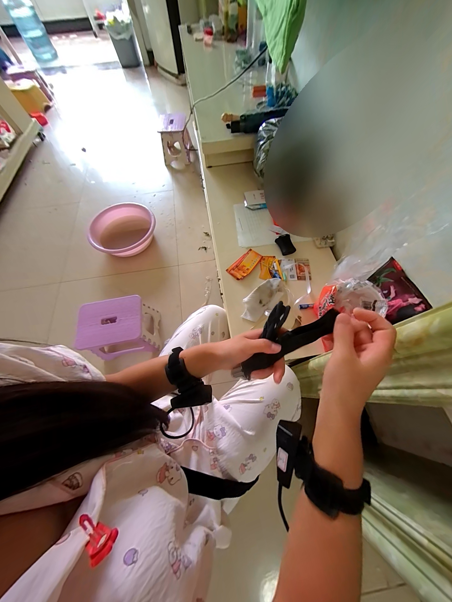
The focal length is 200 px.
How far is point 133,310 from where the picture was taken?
72.4 cm

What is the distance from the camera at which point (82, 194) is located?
4.361 feet

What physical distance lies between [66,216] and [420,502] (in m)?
1.770

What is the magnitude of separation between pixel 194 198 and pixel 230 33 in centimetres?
93.0

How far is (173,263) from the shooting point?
1.047 m

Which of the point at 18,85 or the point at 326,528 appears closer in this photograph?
the point at 326,528

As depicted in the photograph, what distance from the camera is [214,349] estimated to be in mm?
315

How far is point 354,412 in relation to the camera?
20.4 cm

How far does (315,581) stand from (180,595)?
13.1 centimetres

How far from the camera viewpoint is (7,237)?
113.4cm

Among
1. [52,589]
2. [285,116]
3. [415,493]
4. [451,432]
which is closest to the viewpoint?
[52,589]

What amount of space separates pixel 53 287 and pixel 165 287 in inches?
22.85

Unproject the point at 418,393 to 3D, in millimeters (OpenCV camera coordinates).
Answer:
(239, 115, 245)

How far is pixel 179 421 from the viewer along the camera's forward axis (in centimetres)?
45.5

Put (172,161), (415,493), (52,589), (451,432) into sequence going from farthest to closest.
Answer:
(172,161) → (451,432) → (415,493) → (52,589)

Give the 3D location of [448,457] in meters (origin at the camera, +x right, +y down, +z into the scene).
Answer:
(0.478, 0.336, 0.423)

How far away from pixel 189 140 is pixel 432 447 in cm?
191.7

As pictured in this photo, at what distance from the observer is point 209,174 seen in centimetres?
93.2

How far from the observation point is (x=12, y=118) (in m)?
1.188

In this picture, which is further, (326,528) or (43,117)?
(43,117)

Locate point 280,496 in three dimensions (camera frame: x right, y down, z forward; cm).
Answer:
(7.4, 26.6, 26.7)

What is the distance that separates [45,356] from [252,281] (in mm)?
525

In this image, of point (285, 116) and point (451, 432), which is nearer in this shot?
point (451, 432)
